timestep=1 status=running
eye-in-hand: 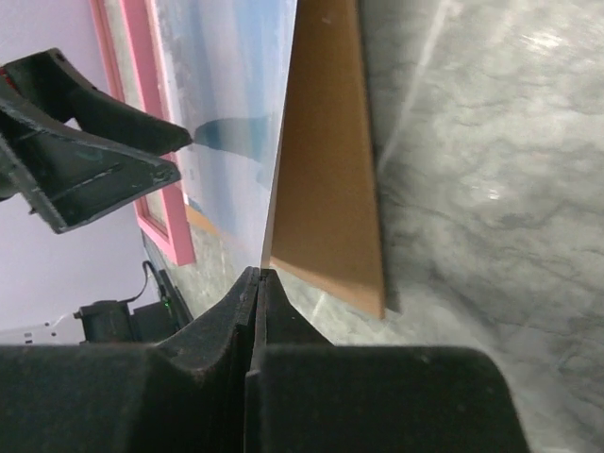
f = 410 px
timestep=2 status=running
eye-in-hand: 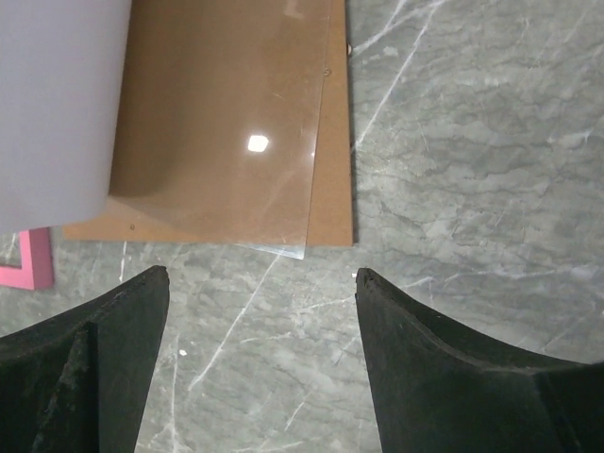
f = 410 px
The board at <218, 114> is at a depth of 30 centimeters.
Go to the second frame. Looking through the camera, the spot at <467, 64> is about 22 centimeters away.
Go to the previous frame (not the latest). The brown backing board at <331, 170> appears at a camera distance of 17 centimeters.
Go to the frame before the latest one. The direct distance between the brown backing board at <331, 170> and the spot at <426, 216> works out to 5 centimeters.
